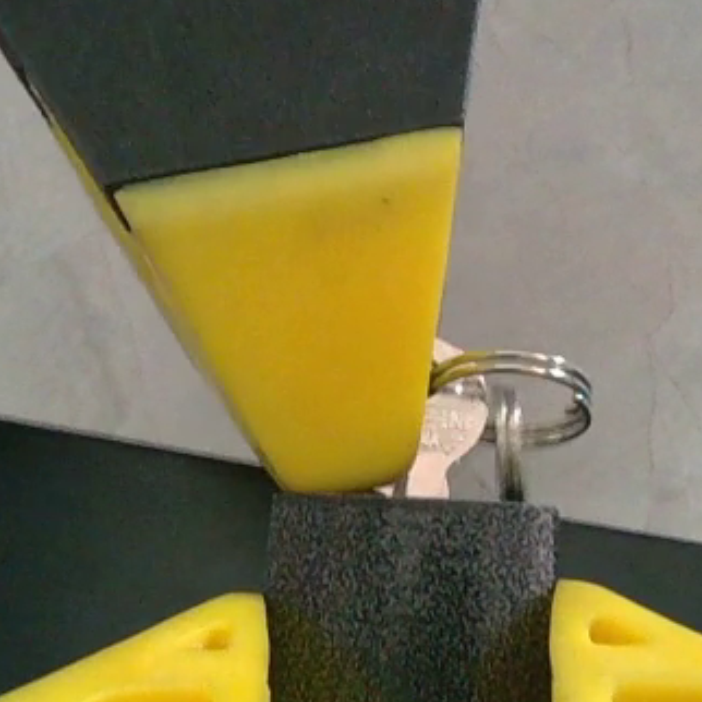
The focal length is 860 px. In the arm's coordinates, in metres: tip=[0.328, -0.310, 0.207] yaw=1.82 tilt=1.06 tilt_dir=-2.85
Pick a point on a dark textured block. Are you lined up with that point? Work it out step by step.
Dark textured block: at (410, 631)
Going straight down, the gripper lands at: (411, 642)
Error right in the picture ~ 0.001 m
Error up in the picture ~ -0.001 m
Picture right, in the arm's axes = (cos(yaw), sin(yaw)) = (cos(1.82), sin(1.82)) = (-0.247, 0.969)
Picture up, in the arm's axes = (-sin(yaw), cos(yaw)) = (-0.969, -0.247)
Move = error right * picture right + error up * picture up = 0.001 * (-0.247, 0.969) + (-0.001) * (-0.969, -0.247) = (0.001, 0.001) m
Goal = tip + move = (0.328, -0.310) + (0.001, 0.001) = (0.329, -0.309) m
Distance to move = sqrt(0.001**2 + 0.001**2) = 0.001 m
Lined up (within 0.02 m)? 0.001 < 0.02, so yes
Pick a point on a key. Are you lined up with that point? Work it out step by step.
Key: at (454, 426)
Going straight down, the gripper lands at: (411, 642)
Error right in the picture ~ 0.006 m
Error up in the picture ~ 0.025 m
Picture right, in the arm's axes = (cos(yaw), sin(yaw)) = (cos(1.82), sin(1.82)) = (-0.247, 0.969)
Picture up, in the arm's axes = (-sin(yaw), cos(yaw)) = (-0.969, -0.247)
Move = error right * picture right + error up * picture up = 0.006 * (-0.247, 0.969) + 0.025 * (-0.969, -0.247) = (-0.026, 0.000) m
Goal = tip + move = (0.328, -0.310) + (-0.026, 0.000) = (0.302, -0.310) m
Distance to move = sqrt((-0.026)**2 + 0.000**2) = 0.026 m
Lined up (within 0.02 m)? 0.026 >= 0.02, so no
